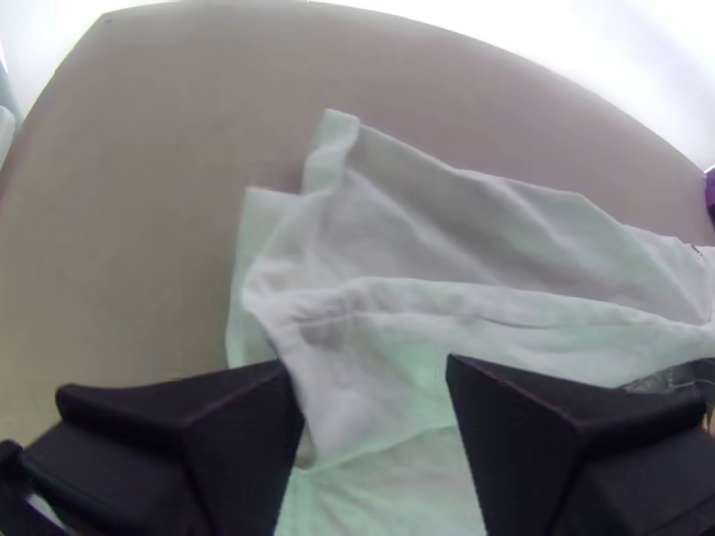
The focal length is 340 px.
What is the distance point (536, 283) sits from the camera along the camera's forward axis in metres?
0.189

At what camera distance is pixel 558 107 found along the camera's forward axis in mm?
297

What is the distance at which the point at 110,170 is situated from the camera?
160mm

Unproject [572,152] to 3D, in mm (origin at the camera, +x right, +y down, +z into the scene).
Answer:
(205, -113, 269)

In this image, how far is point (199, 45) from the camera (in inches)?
8.30

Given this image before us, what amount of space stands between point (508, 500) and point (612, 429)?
0.037 m

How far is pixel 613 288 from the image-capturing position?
0.207 metres

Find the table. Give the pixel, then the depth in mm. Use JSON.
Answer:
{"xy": [126, 247], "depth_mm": 149}

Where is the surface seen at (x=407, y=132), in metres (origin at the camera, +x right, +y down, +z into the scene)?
(0.033, -0.092, 0.218)

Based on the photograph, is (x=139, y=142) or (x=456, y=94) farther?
(x=456, y=94)

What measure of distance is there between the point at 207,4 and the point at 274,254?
0.290 m

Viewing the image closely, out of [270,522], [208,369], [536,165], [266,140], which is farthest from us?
[536,165]

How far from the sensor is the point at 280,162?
0.612 feet

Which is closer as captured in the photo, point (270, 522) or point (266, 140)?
point (270, 522)

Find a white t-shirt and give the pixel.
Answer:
(484,224)

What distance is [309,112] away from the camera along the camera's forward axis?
0.674 ft

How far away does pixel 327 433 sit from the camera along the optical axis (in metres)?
0.120

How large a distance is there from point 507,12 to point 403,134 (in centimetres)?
32.3

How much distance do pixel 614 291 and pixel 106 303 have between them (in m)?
0.328
